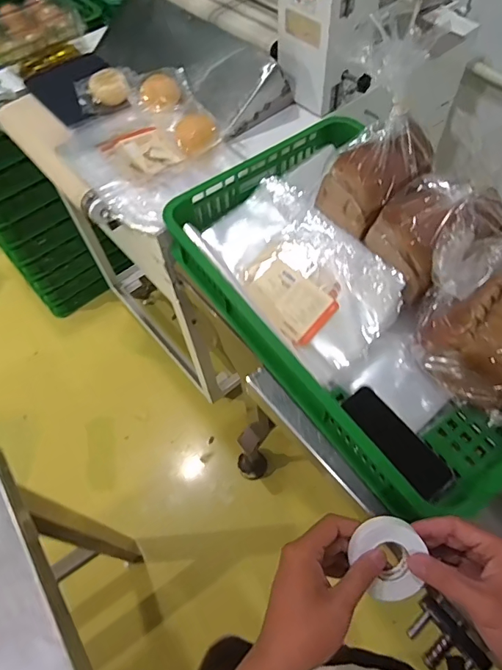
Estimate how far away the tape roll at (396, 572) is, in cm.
36.7
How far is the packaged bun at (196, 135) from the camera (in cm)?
80.1
